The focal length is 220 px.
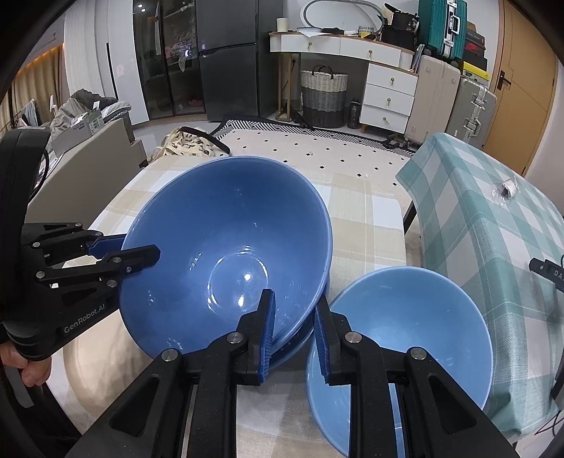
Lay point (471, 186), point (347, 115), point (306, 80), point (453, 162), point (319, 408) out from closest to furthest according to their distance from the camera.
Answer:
1. point (319, 408)
2. point (471, 186)
3. point (453, 162)
4. point (306, 80)
5. point (347, 115)

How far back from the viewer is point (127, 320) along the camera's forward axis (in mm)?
114

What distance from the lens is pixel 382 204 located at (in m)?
0.347

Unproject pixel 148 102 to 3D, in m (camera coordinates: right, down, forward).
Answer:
(-1.453, -1.425, 1.467)

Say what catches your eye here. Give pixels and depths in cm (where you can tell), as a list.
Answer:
- small bowl [405,338]: 17.8 cm
- teal checked cloth [494,218]

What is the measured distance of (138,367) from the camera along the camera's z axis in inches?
6.20

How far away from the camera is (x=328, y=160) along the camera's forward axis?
109.7 centimetres

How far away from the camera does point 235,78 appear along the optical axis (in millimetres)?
1198

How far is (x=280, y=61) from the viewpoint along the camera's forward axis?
4.192ft

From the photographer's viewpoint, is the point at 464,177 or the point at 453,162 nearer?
the point at 464,177

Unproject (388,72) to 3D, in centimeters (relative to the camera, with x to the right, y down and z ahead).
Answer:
(62.4, -109.8, 95.9)

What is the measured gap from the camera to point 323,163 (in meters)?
1.080

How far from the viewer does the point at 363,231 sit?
12.07 inches

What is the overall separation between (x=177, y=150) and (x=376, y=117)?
1304mm

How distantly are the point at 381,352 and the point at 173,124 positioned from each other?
223.5 centimetres

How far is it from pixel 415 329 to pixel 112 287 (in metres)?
0.250

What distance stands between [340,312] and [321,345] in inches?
2.97

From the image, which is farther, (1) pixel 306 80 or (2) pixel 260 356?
(1) pixel 306 80
